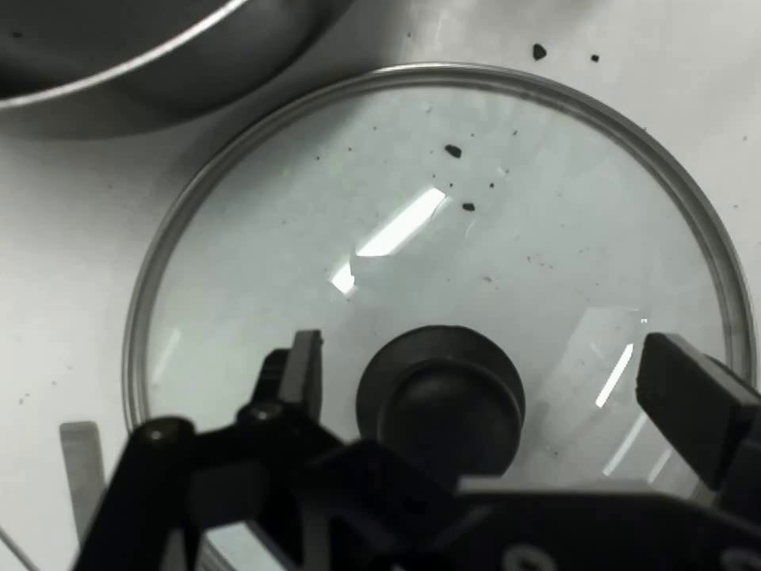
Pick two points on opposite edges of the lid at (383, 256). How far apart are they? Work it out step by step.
Real size ≈ 24.3 cm
Edge pixels: (164, 222), (750, 315)
Apparent size = √((750 - 164)² + (315 - 222)²) = 593 px
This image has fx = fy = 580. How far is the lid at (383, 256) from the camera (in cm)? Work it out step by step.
Depth = focal length · real size / apparent size = 580 · 24.3 / 593 = 23.8 cm
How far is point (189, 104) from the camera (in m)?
0.183
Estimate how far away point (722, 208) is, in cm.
23.6
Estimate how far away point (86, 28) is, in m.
0.234
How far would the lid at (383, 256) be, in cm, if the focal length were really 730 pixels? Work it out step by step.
Depth = focal length · real size / apparent size = 730 · 24.3 / 593 = 29.9 cm
